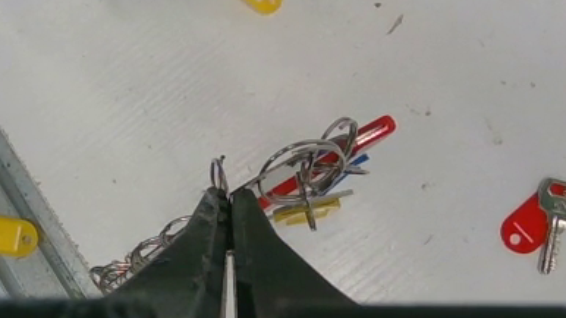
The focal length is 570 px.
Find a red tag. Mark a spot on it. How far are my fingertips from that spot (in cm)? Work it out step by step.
Where the fingertips would meet: pixel (231, 199), depth ~ 14.9 cm
Red tag: pixel (525, 226), depth ~ 31.4 cm
Forward = object depth - fingertip depth = 31.4 - 14.9 = 16.5 cm
Right of the fingertips ~ 16.2 cm
Down from the fingertips ~ 3.5 cm
Distance = sqrt(forward**2 + right**2 + down**2) = sqrt(16.5**2 + 16.2**2 + 3.5**2) = 23.4 cm
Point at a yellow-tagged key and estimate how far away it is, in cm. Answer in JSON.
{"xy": [5, 236], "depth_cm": 33.8}
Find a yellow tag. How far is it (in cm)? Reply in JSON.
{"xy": [272, 2], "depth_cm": 35.2}
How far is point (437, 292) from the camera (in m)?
0.31
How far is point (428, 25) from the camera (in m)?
0.34
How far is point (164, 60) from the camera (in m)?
0.35
